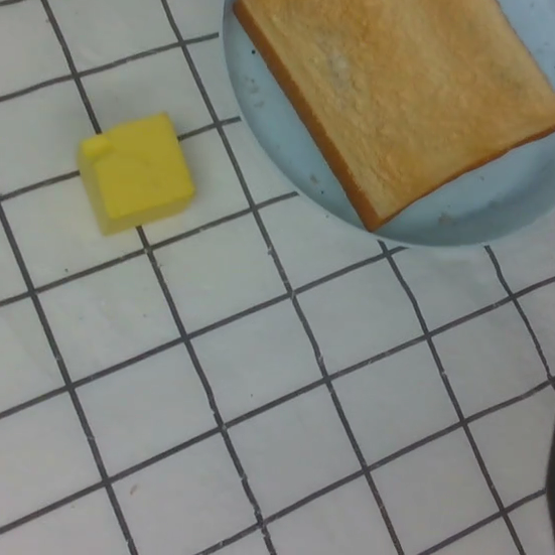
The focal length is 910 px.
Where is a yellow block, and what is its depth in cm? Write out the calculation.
Position in the image: (136, 175)
Endpoints: (118, 125), (151, 220)
Size in the image = sqrt((151 - 118)^2 + (220 - 125)^2) = 101 px
Physical size ≈ 3.9 cm
Depth = focal length * physical size / size in the image = 910 * 3.9 / 101 = 35.1 cm
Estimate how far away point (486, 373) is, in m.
0.40
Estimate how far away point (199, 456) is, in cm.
35.7
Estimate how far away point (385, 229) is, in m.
0.39
